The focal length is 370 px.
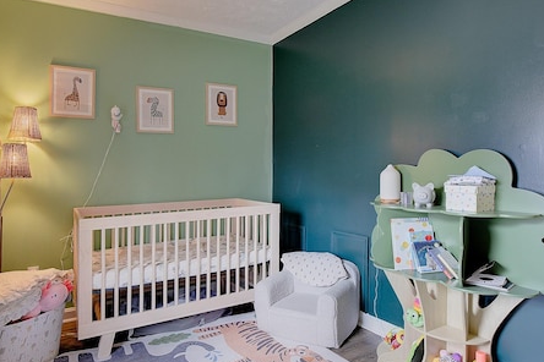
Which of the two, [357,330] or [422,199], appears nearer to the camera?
[422,199]

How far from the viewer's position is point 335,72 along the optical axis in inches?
117

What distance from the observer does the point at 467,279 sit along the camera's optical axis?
6.08 ft

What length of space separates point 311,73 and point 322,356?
227cm

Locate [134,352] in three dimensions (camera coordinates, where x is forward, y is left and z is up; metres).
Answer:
(2.36, 0.88, -1.10)

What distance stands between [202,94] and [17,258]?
2.01m

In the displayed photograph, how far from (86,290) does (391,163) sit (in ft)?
6.98

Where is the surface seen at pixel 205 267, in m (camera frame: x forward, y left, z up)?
(2.67, 0.48, -0.63)

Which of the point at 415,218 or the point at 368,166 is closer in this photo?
the point at 415,218

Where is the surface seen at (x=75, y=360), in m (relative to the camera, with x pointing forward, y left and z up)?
(2.29, 1.22, -1.11)

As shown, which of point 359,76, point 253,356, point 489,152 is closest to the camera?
point 489,152

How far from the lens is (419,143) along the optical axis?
231 cm

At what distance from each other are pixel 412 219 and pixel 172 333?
6.01 feet

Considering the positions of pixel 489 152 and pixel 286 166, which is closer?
pixel 489 152

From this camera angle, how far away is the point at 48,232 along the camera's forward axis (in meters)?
2.88

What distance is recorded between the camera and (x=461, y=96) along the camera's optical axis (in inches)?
81.7

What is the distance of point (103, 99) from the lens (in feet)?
10.00

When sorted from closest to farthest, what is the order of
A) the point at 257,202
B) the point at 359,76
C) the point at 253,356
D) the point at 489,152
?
the point at 489,152
the point at 253,356
the point at 359,76
the point at 257,202

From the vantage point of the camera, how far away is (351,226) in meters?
2.83

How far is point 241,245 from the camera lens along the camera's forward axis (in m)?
3.03

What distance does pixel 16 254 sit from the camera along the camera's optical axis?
277cm

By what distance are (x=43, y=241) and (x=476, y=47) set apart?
325 centimetres

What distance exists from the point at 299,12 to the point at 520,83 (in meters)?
1.93
